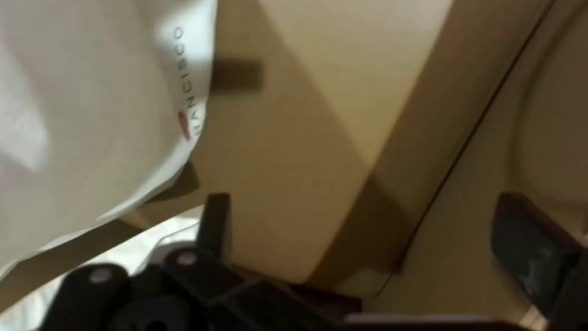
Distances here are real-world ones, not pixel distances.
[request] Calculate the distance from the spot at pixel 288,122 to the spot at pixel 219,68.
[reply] Approx. 3.6in.
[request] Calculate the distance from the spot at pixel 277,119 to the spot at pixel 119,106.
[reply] Approx. 8.9in.
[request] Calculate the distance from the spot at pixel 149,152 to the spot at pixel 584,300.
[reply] Approx. 12.6in.
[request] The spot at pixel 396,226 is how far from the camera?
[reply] Approx. 22.2in.
